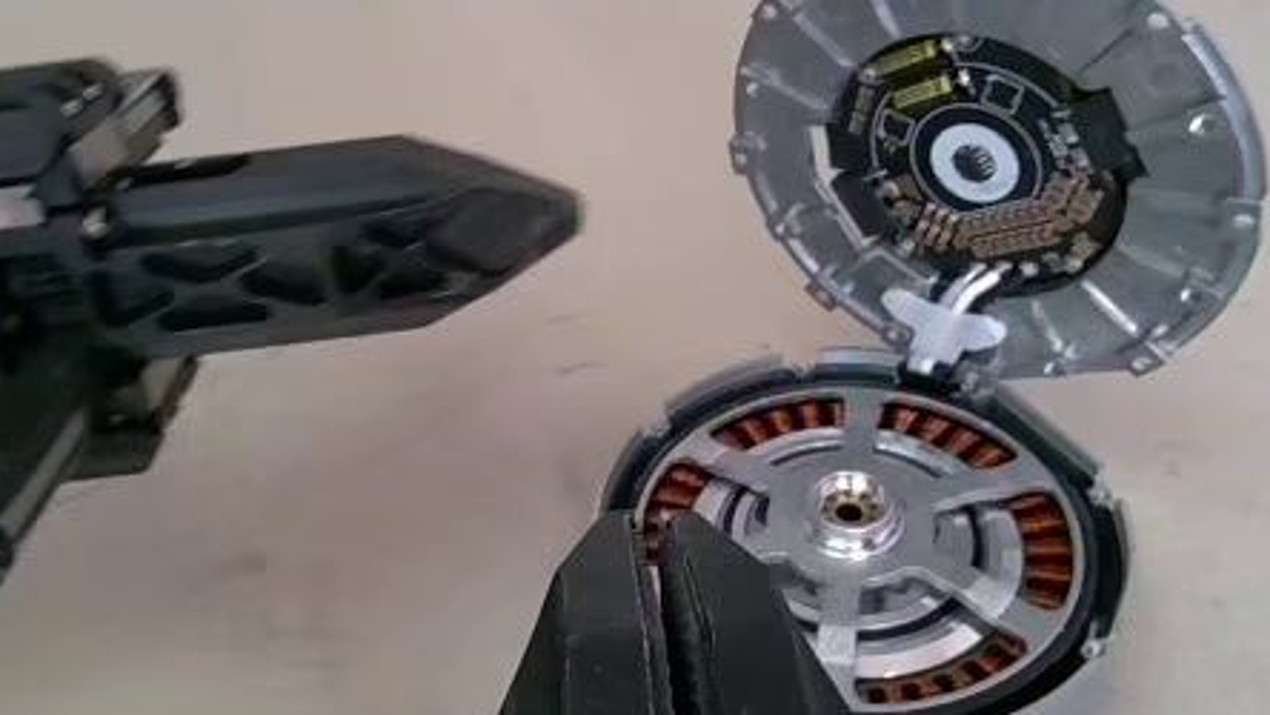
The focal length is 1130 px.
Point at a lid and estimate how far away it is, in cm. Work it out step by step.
Position in the image: (1002, 155)
Endpoints: (736, 108), (1263, 183)
Apparent size = sqrt((1263 - 736)**2 + (183 - 108)**2) = 532 px
Real size ~ 8.8 cm
Depth = focal length * real size / apparent size = 1130 * 8.8 / 532 = 18.7 cm
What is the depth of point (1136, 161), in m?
0.175
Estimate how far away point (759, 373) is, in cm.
23.1
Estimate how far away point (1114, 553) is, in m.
0.187
